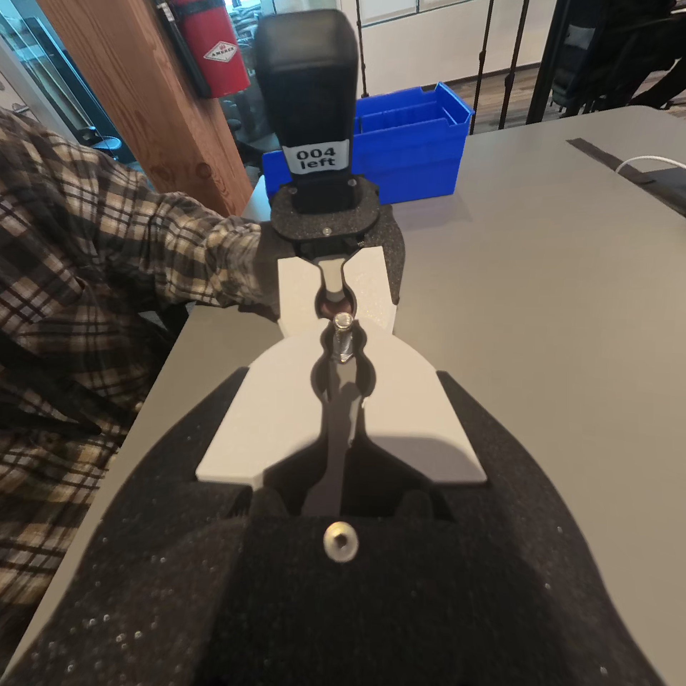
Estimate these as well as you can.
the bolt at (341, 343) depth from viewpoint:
14.5 cm
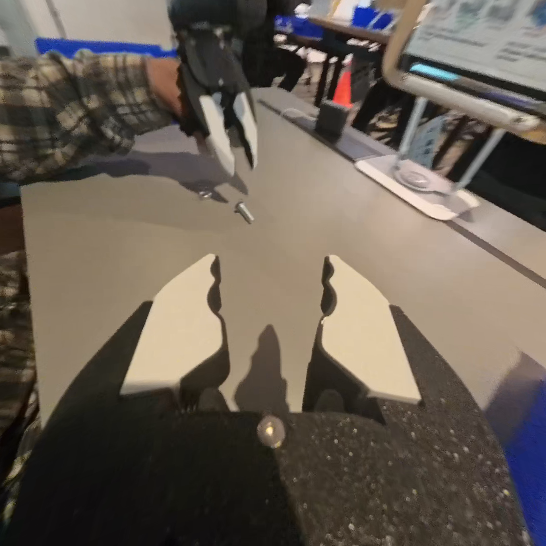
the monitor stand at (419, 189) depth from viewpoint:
46.6 cm
